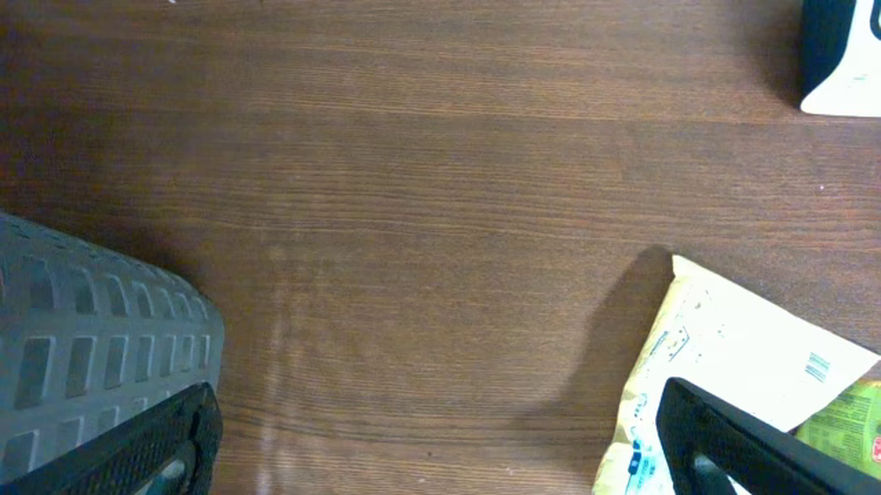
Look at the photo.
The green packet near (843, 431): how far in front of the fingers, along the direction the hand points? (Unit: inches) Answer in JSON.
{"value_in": 5.3}

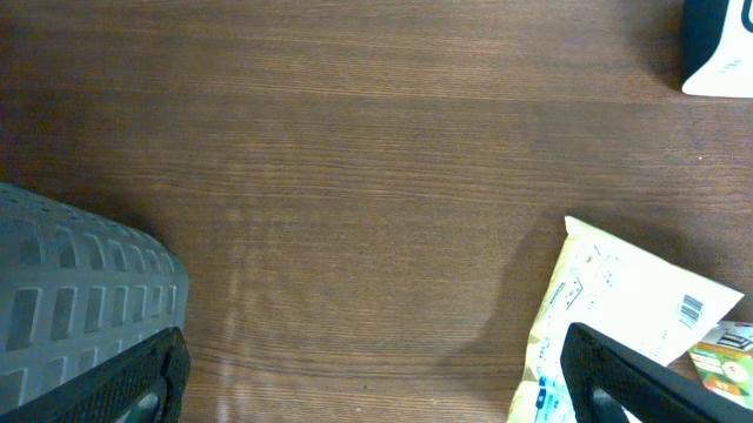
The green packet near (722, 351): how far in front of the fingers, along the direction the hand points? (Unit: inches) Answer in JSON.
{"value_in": 5.9}

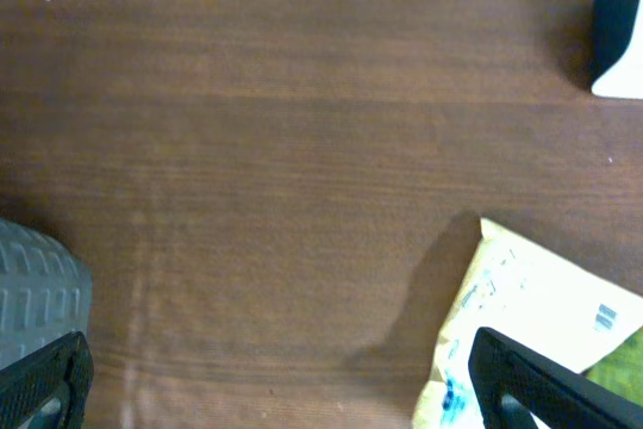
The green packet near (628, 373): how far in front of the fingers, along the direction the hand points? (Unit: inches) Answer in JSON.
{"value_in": 5.3}

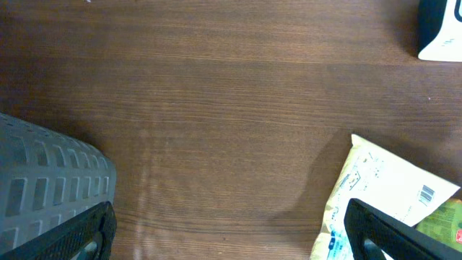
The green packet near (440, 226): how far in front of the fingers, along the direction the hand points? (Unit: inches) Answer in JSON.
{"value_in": 5.3}

